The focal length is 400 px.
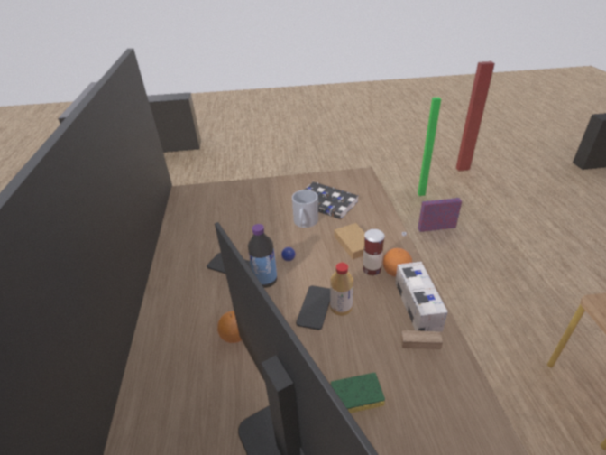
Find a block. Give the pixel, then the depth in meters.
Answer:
[421, 339], 0.923 meters

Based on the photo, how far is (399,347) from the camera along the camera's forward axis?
37.14 inches

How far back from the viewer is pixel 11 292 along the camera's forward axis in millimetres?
581

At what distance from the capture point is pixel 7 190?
0.62 meters

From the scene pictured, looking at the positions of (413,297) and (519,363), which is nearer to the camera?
(413,297)

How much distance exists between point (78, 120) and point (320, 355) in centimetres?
72.7

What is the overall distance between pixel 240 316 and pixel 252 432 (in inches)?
9.01

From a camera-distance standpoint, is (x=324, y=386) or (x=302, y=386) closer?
(x=324, y=386)

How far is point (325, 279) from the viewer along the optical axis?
3.726 ft

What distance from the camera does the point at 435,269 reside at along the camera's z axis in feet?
7.99

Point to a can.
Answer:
(372, 252)

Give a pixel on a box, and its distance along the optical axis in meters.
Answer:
(420, 298), 0.964 meters

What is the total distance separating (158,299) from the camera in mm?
1108

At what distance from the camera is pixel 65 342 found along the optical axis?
0.70m

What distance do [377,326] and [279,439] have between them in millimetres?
385

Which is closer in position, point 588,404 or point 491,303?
point 588,404

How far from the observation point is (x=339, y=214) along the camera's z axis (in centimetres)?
134.7

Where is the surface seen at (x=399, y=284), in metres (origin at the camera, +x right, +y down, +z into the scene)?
(0.261, 0.154, 1.064)

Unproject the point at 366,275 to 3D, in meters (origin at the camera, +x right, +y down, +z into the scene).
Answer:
(0.183, 0.139, 1.139)

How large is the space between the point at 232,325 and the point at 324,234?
47.4 centimetres
